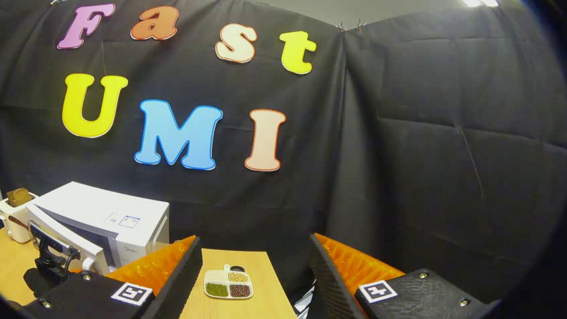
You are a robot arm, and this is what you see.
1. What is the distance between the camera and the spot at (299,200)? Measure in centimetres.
103.9 cm
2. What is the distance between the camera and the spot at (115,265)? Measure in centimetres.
37.1 cm
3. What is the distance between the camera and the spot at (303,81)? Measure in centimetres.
100.2 cm
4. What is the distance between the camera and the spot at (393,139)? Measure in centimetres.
67.5 cm
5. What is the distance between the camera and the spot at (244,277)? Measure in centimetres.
64.3 cm
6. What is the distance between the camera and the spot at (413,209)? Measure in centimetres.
57.5 cm
